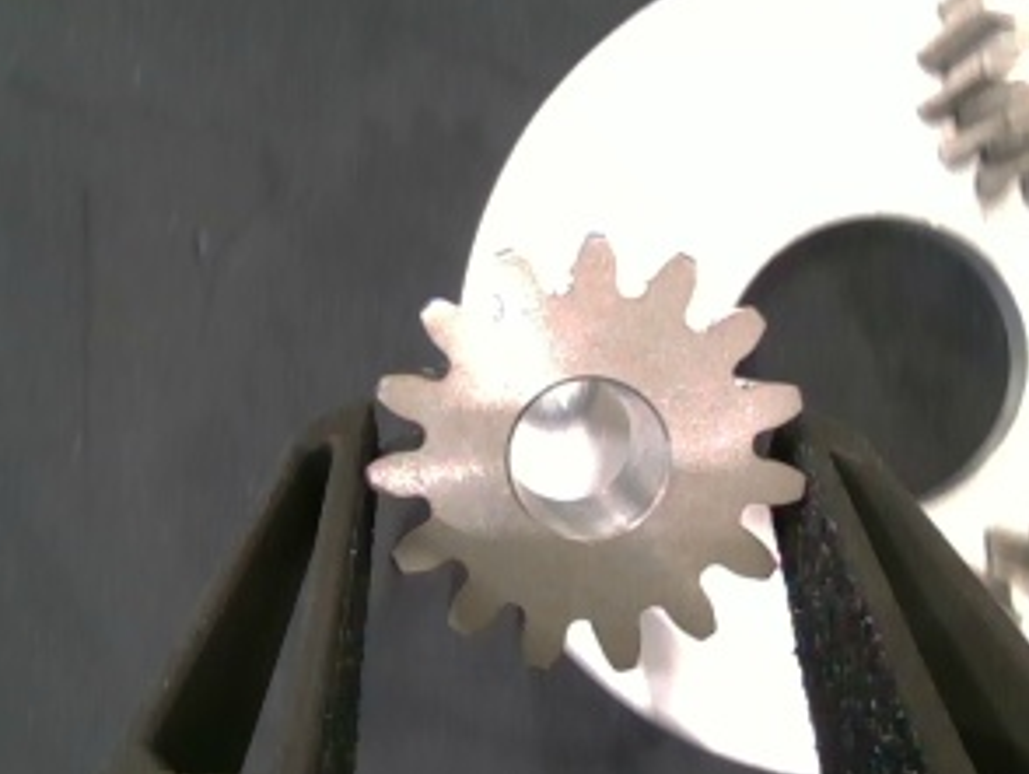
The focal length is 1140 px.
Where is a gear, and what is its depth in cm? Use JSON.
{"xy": [589, 474], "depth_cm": 11.8}
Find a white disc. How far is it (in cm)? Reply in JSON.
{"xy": [729, 138], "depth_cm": 18.5}
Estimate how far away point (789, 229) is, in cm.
18.7
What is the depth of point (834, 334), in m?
0.19
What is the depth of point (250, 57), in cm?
19.3
